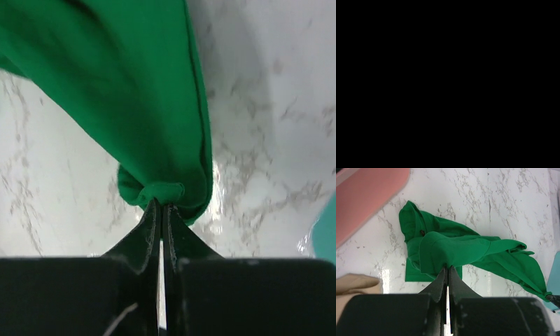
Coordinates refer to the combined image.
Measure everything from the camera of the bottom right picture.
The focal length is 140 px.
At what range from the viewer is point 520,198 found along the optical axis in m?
0.545

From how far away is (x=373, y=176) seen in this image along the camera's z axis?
363 mm

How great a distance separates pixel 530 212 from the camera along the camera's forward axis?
0.555 meters

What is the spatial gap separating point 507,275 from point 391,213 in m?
0.426

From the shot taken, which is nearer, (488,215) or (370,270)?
(370,270)

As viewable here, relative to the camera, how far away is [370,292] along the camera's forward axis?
0.337 metres

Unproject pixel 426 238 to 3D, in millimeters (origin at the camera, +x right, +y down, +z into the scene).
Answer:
(-32, -20, 190)

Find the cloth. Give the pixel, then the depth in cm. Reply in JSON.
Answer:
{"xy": [455, 250], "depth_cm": 19.0}

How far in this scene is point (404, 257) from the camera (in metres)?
0.397

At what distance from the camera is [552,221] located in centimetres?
59.0

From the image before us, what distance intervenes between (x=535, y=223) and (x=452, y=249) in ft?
1.719

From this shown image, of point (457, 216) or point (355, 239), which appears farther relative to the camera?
point (457, 216)

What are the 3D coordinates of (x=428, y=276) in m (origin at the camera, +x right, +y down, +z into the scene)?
(-0.065, 0.072, 0.409)

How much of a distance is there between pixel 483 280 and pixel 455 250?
0.313 meters

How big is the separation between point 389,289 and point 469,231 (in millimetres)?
284

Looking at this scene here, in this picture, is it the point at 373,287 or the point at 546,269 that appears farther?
the point at 546,269

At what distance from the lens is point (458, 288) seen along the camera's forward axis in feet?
0.286

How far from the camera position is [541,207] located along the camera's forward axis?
22.73 inches
